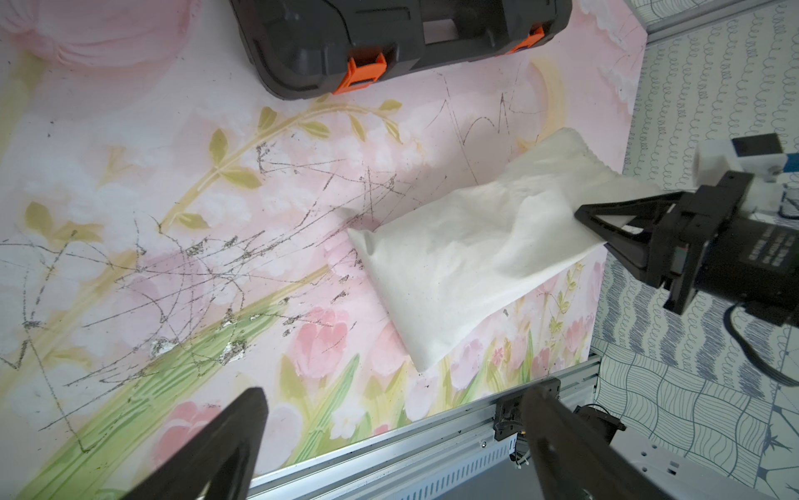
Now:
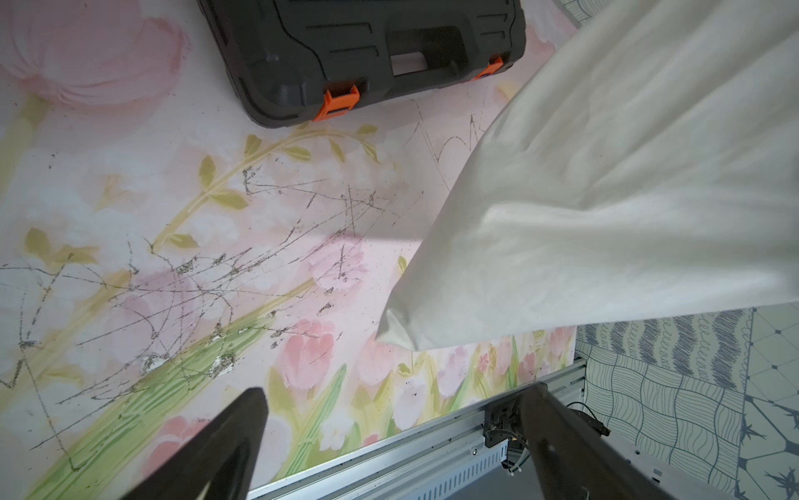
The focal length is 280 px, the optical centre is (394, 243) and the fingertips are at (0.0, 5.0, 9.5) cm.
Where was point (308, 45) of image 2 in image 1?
[332, 2]
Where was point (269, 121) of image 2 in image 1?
[285, 91]
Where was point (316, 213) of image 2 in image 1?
[333, 196]
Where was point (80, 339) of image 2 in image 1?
[86, 321]
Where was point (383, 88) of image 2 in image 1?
[412, 58]
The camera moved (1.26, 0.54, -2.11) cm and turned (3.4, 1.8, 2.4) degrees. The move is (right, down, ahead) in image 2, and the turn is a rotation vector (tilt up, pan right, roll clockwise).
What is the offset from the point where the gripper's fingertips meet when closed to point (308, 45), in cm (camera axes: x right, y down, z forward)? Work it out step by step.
Same point in image 1: (332, 2)
Lens distortion: small
With the camera's turn undone = (332, 2) rotated by (-3.4, -1.8, -2.4) degrees = (317, 31)
Shift in y = 31 - 45 = -14 px
Pixels from centre = 31 - 243 = -212 px
Depth = (focal length * move down - pixels from centre * move ahead) / shift = (280 * 0.54 - (-212) * (-2.11)) / (-14) = (151.2 - 447.32) / (-14) = -296.12 / (-14) = 21.2 cm
Right of the camera: about -6.5 cm
Down from the camera: about -14.1 cm
Offset = (right, down, depth) - fingertips = (-6.5, -14.1, 21.2) - (0.0, 5.0, 9.5) = (-6.5, -19.1, 11.7) cm
Between the fingers? no
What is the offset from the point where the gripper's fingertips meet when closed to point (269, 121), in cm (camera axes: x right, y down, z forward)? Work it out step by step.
Same point in image 1: (285, 91)
Lens distortion: small
With the camera's turn undone = (285, 91) rotated by (-3.4, -1.8, -2.4) degrees = (272, 115)
Shift in y = 115 - 121 = -6 px, too small to triangulate
Depth by eye: about 23.0 cm
Right of the camera: about -10.3 cm
Down from the camera: about -9.4 cm
Offset = (right, down, depth) - fingertips = (-10.3, -9.4, 23.0) - (0.0, 5.0, 9.5) = (-10.3, -14.4, 13.5) cm
Between the fingers? no
